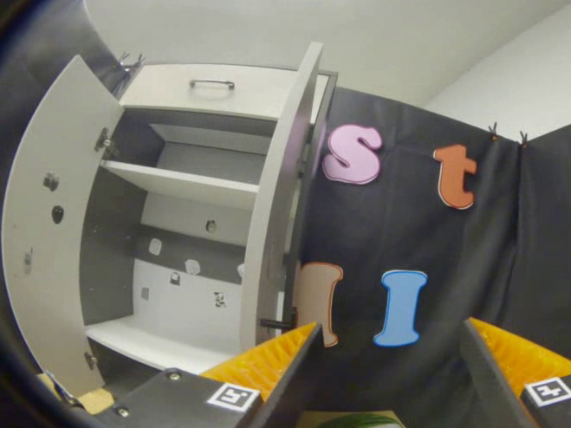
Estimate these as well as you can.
Relative to the camera, the spot at (191, 236) sits at a depth of 33 inches.
Between the spot at (214, 81) and the cabinet near (179, 220), the lens is nearest to the spot at (214, 81).
The estimated depth of the spot at (376, 389) from the camera is 30 inches.
The spot at (285, 268) lies at roughly 19 inches from the camera.
From where the picture was taken, the spot at (366, 79) is about 73 inches away.
From where the picture was taken, the spot at (409, 33) is about 49 inches away.
